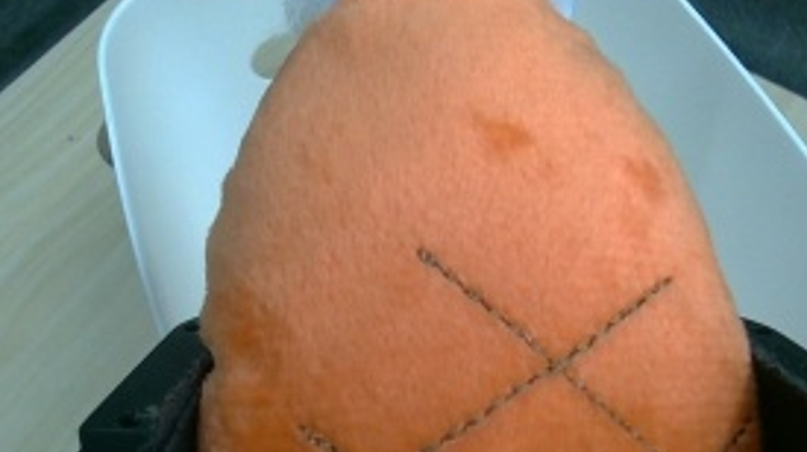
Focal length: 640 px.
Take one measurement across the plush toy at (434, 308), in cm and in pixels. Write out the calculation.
True span ≈ 6.3 cm
Endpoints: (203, 308), (735, 308)
Apparent span = 735 − 203 = 532 px
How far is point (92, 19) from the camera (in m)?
0.368
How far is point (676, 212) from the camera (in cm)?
7.3
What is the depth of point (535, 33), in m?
0.076
